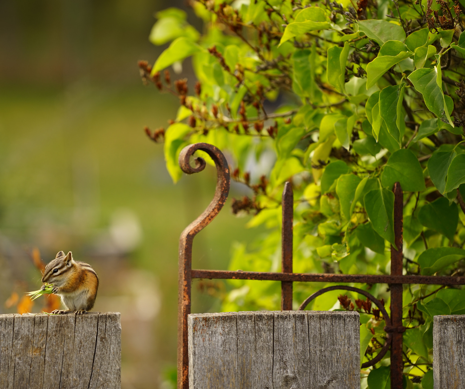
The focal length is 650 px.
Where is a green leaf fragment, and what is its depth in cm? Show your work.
Position in the image: (381, 212)
Opposite edges: (375, 189), (393, 244)
Apparent span = sqrt((393 - 375)^2 + (244 - 189)^2) = 58 px
Real span ≈ 7.8 cm
Depth = focal length * real span / apparent span = 650 * 7.8 / 58 = 87.4 cm
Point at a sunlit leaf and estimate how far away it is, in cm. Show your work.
Position in the image: (431, 90)
Opposite edges: (420, 69), (453, 125)
Apparent span = sqrt((453 - 420)^2 + (125 - 69)^2) = 65 px
Real span ≈ 7.6 cm
Depth = focal length * real span / apparent span = 650 * 7.6 / 65 = 76.0 cm
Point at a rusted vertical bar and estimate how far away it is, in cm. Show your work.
Position in the image: (287, 246)
Opposite edges: (285, 310), (288, 182)
Apparent span = sqrt((288 - 285)^2 + (310 - 182)^2) = 128 px
Real span ≈ 17.9 cm
Depth = focal length * real span / apparent span = 650 * 17.9 / 128 = 90.9 cm
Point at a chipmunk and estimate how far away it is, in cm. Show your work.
Position in the image: (72, 283)
Opposite edges: (55, 256), (89, 310)
Apparent span = sqrt((89 - 55)^2 + (310 - 256)^2) = 64 px
Real span ≈ 8.6 cm
Depth = focal length * real span / apparent span = 650 * 8.6 / 64 = 87.3 cm
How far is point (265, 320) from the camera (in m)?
0.822
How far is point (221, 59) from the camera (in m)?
1.058
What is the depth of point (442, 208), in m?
0.934
